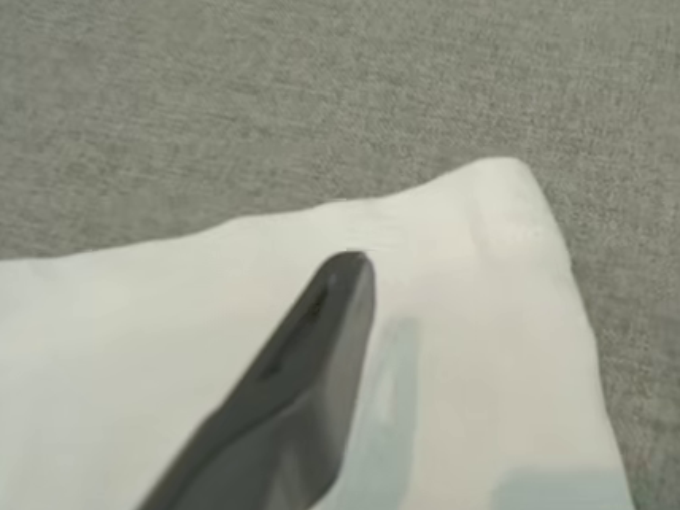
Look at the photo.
[request] Quick check: how far is the spot at pixel (x=677, y=243) from the white sleeve @ (x=118, y=356) in meters? Leave out the unit.
[reply] 0.107
[request] What's the camera's distance to the white sleeve @ (x=118, y=356) in meters? Leave out the unit.
[reply] 0.151
[request] camera distance: the spot at pixel (x=227, y=310) less than the spot at pixel (x=62, y=104)? True or false?
[reply] true
[request] Determine whether the spot at pixel (x=410, y=145) or the spot at pixel (x=73, y=501) is closer to the camera.
[reply] spot at pixel (x=73, y=501)
